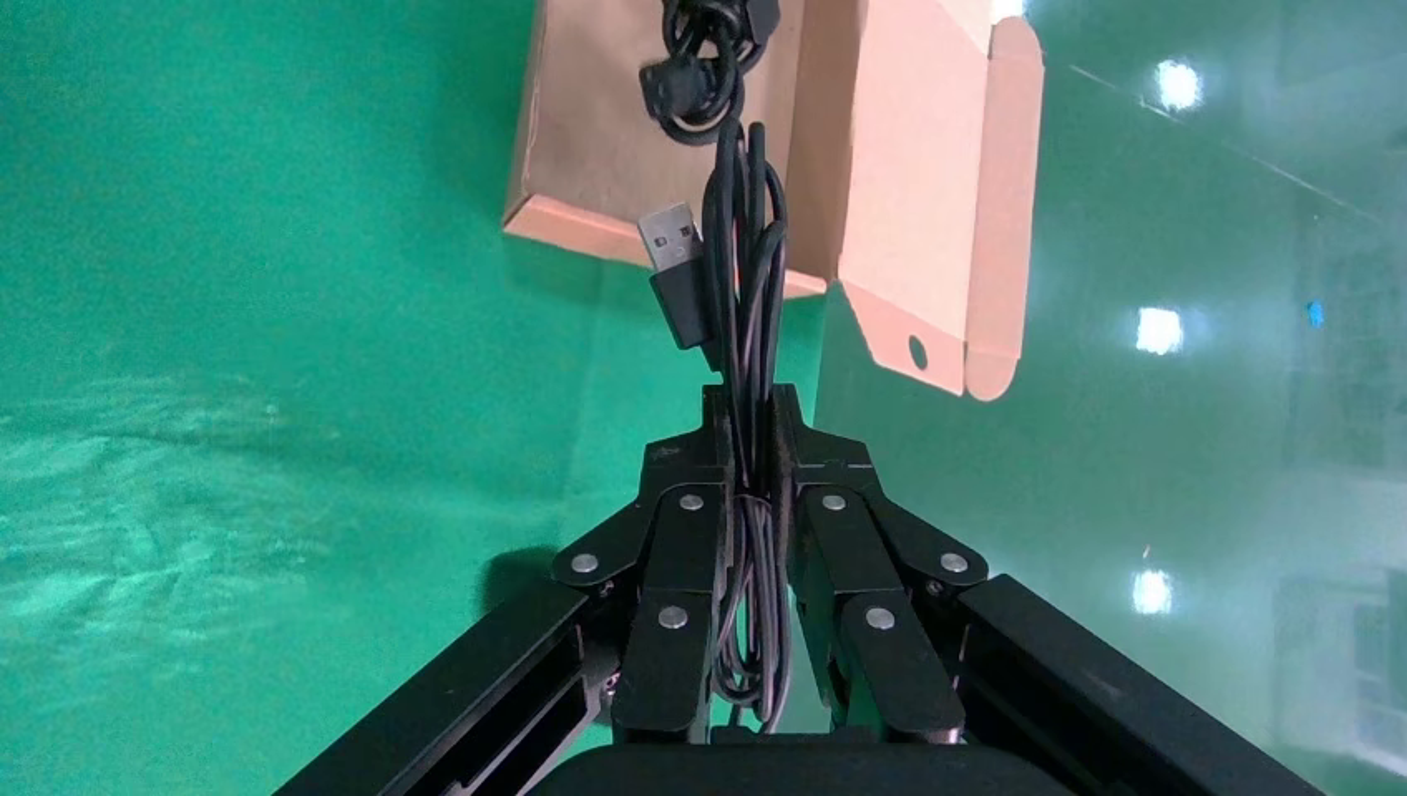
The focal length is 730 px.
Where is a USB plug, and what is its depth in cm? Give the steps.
Position in the image: (672, 267)
Edge pixels: (664, 211), (696, 346)
Apparent size = sqrt((696 - 664)^2 + (346 - 211)^2) = 139 px
Actual size ≈ 2.9 cm
Depth = focal length * actual size / apparent size = 730 * 2.9 / 139 = 15.2 cm
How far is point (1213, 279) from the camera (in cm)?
69.9
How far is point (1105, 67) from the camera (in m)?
0.623
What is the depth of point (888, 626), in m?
0.085
